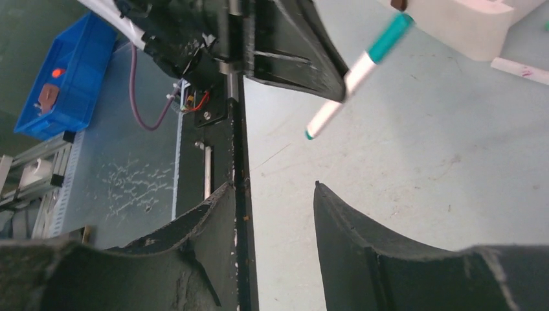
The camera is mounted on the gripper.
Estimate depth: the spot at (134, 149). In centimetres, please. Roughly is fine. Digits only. 59
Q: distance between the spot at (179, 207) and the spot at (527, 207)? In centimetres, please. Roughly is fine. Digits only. 46
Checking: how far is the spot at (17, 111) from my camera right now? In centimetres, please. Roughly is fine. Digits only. 129
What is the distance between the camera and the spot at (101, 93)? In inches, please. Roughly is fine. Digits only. 30
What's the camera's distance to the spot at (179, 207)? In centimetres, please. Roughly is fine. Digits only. 47
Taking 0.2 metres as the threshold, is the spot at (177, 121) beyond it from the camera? Yes.
